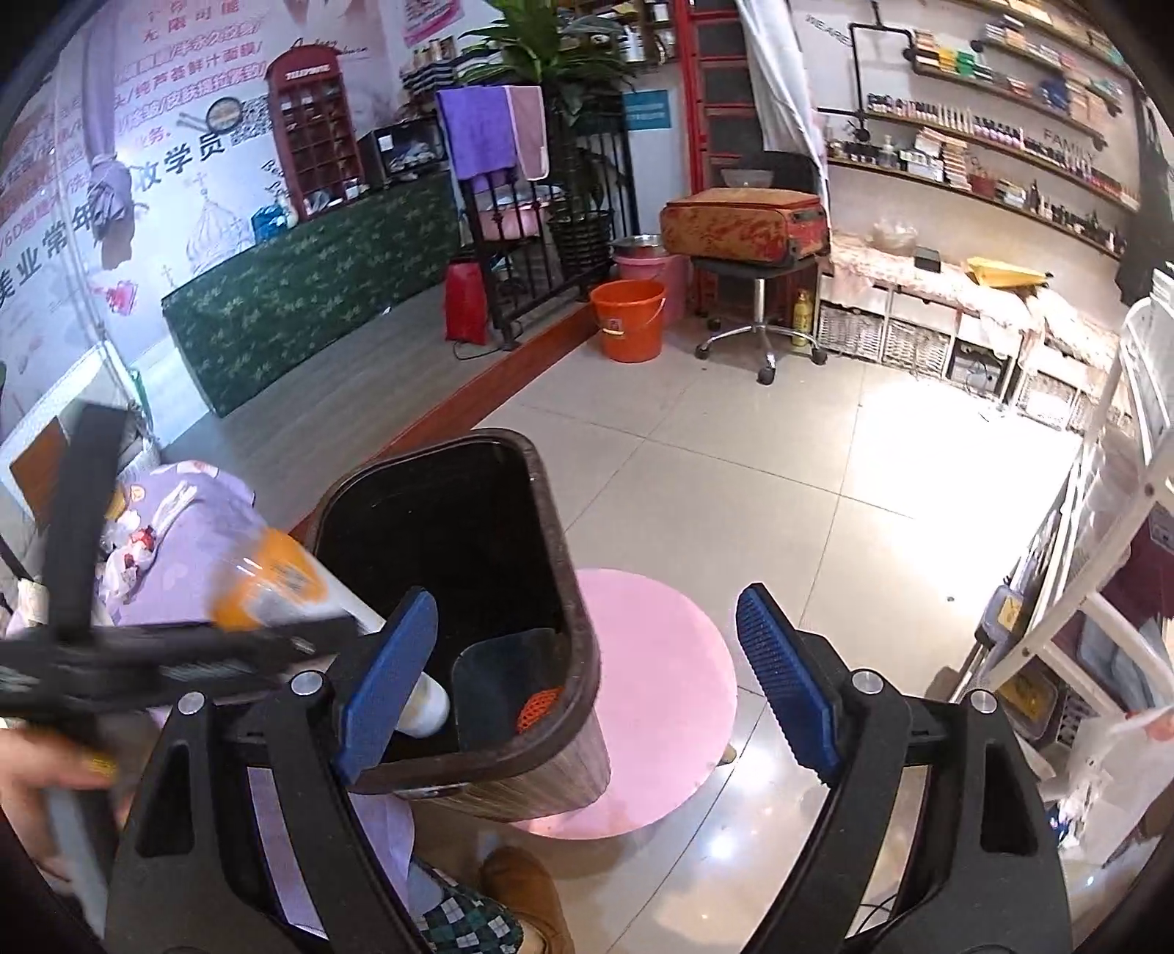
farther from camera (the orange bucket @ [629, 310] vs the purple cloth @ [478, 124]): the orange bucket
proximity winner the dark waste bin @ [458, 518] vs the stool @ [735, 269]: the dark waste bin
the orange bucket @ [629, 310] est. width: 241 millimetres
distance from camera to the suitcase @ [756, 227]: 1141 millimetres
